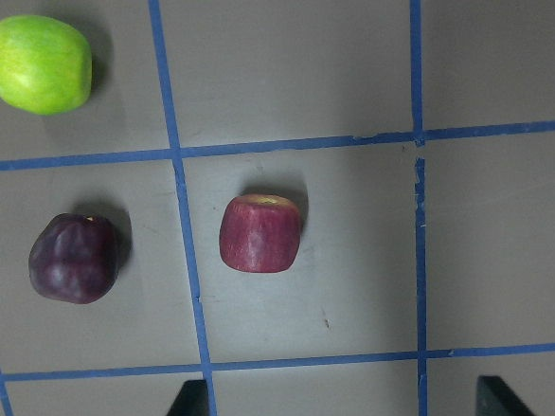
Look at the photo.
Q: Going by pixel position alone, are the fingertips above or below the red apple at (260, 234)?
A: below
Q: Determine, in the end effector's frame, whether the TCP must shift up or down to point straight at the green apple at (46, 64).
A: up
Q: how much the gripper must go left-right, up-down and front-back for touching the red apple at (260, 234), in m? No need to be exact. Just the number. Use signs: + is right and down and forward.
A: (-0.05, -0.03, 0.23)
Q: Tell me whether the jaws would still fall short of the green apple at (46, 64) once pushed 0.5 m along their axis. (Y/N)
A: N
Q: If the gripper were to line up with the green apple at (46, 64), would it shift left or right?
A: left
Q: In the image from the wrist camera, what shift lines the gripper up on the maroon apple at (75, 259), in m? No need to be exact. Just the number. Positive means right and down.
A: (-0.22, 0.00)
